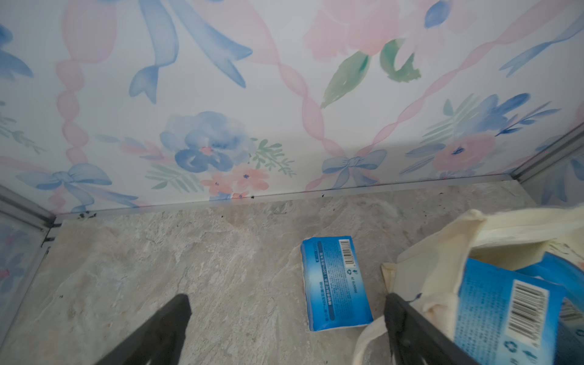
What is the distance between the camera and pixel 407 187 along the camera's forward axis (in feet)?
1.654

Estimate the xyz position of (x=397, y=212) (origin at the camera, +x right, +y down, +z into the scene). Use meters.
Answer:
(0.254, 0.058, 0.472)

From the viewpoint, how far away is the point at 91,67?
25.4 cm

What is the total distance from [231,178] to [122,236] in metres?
0.248

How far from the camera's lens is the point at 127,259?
0.397m

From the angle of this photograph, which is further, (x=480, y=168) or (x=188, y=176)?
(x=480, y=168)

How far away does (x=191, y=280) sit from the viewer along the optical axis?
38.3 cm

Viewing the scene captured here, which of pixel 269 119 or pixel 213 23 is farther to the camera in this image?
pixel 269 119

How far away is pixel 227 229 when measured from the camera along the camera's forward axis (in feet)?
1.434

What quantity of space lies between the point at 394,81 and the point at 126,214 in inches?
22.47

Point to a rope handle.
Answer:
[368,335]

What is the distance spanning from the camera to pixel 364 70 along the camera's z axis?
0.973 ft

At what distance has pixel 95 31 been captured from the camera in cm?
22.7

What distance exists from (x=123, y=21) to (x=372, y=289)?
517 mm

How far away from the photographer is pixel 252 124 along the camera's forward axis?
1.128ft

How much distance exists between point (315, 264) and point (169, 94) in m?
0.330

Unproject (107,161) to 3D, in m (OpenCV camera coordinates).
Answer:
(-0.324, -0.041, 0.367)

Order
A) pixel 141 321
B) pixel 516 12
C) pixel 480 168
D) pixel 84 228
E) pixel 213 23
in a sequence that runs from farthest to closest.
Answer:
1. pixel 480 168
2. pixel 84 228
3. pixel 141 321
4. pixel 516 12
5. pixel 213 23
